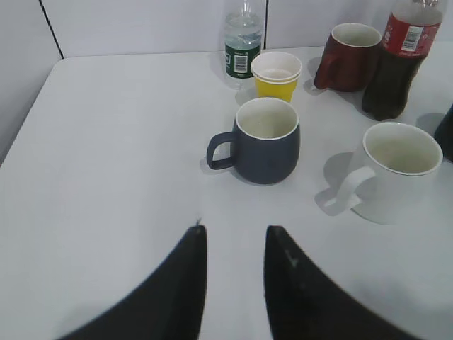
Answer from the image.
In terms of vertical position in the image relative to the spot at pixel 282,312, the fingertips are further up.
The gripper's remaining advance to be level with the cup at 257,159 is 285 millimetres.
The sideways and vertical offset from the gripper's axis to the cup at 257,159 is 32 millimetres right and 73 millimetres down.
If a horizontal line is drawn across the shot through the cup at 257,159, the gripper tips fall below it.
